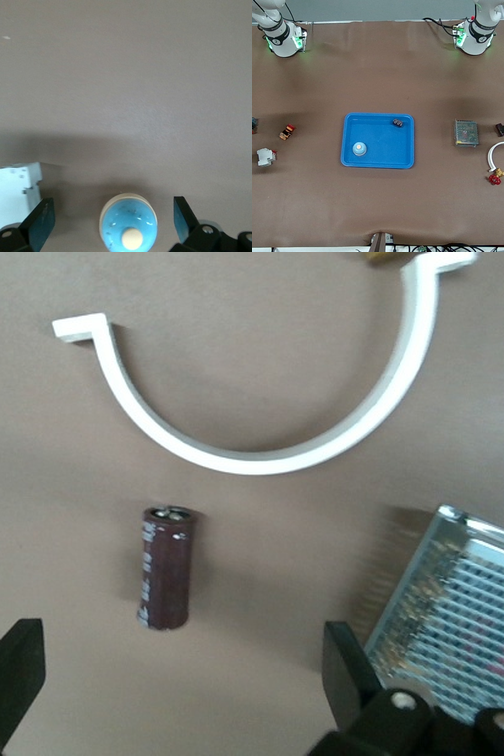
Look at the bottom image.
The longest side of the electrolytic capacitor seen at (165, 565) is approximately 6.7 centimetres.
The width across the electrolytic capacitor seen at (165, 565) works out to 2.5 centimetres.
